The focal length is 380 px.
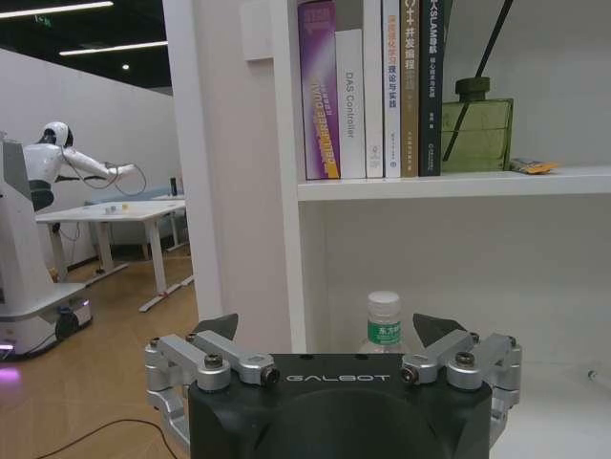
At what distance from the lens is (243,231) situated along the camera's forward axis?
702 mm

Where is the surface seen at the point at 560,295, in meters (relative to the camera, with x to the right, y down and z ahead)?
(0.426, 0.102, 0.623)

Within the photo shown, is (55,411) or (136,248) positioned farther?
(136,248)

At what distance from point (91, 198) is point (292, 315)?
4233 millimetres

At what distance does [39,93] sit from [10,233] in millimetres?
2223

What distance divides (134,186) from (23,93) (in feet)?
4.323

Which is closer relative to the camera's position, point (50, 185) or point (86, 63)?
point (50, 185)

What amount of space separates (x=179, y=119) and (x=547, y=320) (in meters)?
0.728

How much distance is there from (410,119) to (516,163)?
0.152 m

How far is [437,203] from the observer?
2.053 ft

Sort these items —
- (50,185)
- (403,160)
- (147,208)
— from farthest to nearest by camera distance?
1. (147,208)
2. (50,185)
3. (403,160)

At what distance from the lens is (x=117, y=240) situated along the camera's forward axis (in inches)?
165.35

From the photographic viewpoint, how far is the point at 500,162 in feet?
1.568

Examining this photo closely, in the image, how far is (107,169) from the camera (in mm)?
2540

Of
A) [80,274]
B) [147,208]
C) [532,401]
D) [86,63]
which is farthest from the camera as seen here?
[86,63]

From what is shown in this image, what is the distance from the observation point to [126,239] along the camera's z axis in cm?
419.3

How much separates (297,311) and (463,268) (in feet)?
1.129

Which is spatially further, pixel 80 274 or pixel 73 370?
pixel 80 274

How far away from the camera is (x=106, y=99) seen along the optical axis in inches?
171.88

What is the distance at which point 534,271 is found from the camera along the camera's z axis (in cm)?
62.3

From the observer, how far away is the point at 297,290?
0.440 m

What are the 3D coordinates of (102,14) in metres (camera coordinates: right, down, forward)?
(-2.892, -3.103, 5.287)

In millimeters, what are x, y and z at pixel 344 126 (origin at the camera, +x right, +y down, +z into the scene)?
(45, -128, 449)
